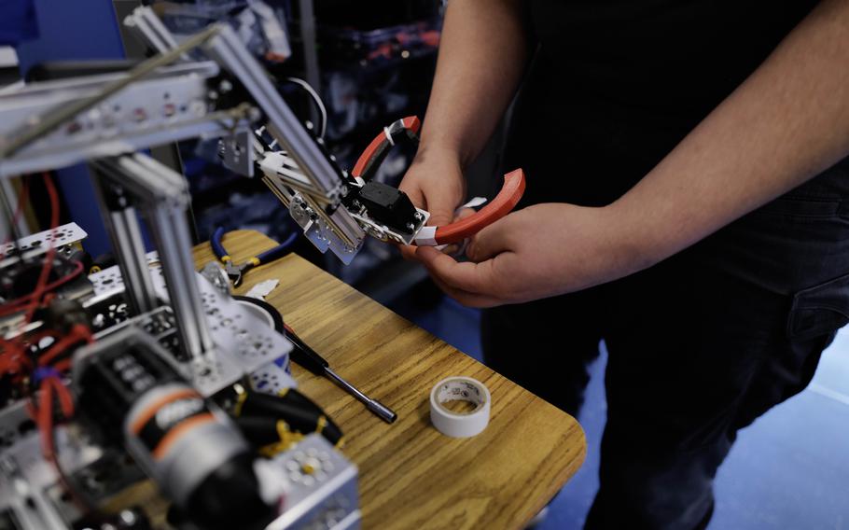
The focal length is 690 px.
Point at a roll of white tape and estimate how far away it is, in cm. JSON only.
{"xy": [460, 419], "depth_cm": 57.8}
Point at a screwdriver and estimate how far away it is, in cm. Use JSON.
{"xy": [326, 370], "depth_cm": 64.4}
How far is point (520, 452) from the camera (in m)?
0.577
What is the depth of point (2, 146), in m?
0.380
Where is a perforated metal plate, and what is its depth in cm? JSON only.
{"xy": [225, 331], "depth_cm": 49.6}
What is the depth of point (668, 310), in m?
0.700
